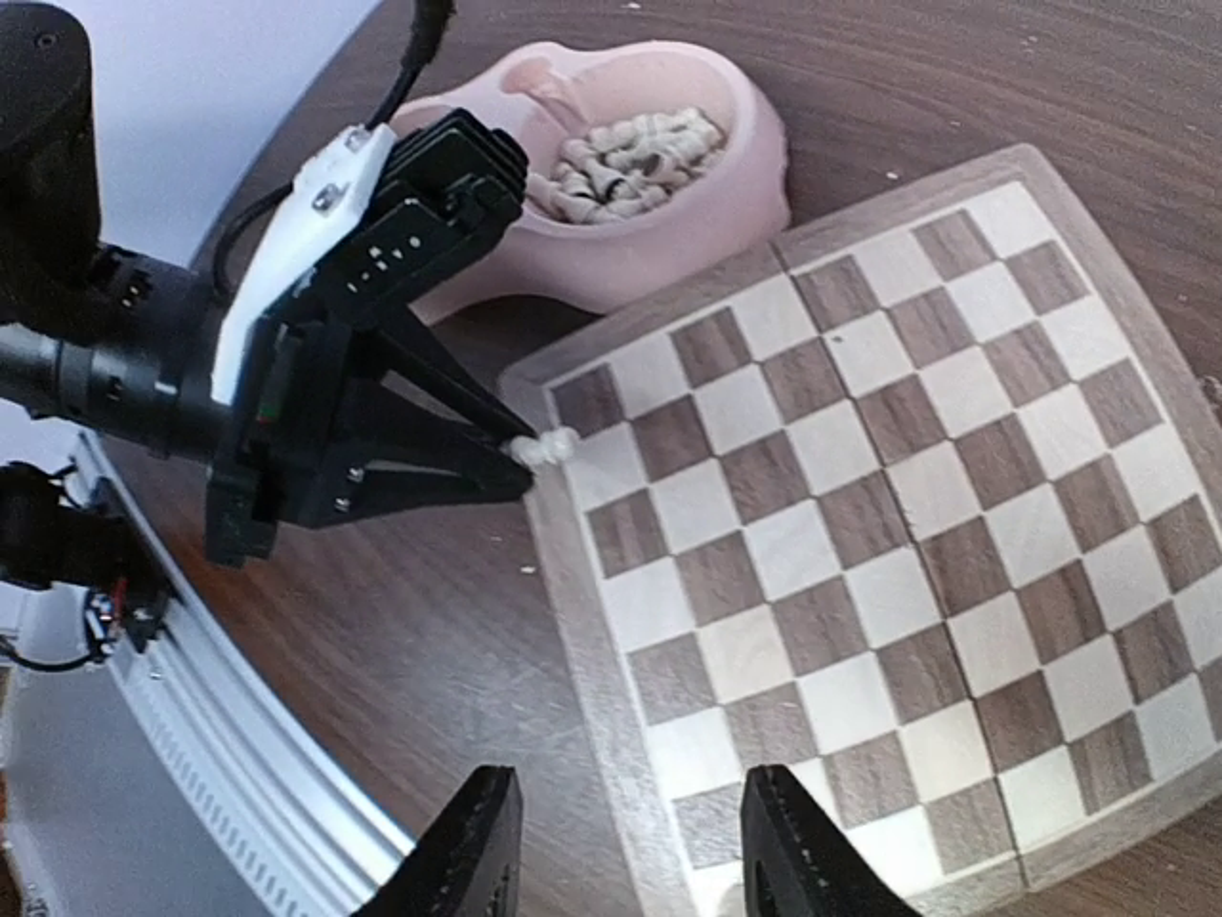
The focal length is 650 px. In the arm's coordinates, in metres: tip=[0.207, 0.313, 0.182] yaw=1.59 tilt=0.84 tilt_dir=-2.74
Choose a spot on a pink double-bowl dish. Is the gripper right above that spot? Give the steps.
Pink double-bowl dish: pixel (545, 94)
Where the gripper would land: (782, 726)
Gap right in the image ≈ -0.095 m
Gap up in the image ≈ 0.334 m
Image right, in the arm's axes = (cos(yaw), sin(yaw)) = (cos(1.59), sin(1.59)) = (-0.019, 1.000)
Image up, in the arm's axes = (-sin(yaw), cos(yaw)) = (-1.000, -0.019)
Move = gap right * image right + gap up * image up = -0.095 * (-0.019, 1.000) + 0.334 * (-1.000, -0.019) = (-0.332, -0.101) m
Target = tip + move = (0.207, 0.313) + (-0.332, -0.101) = (-0.125, 0.212) m
Length of the move = sqrt((-0.332)^2 + (-0.101)^2) = 0.347 m
Lined up (within 0.02 m)? 0.347 >= 0.02, so no
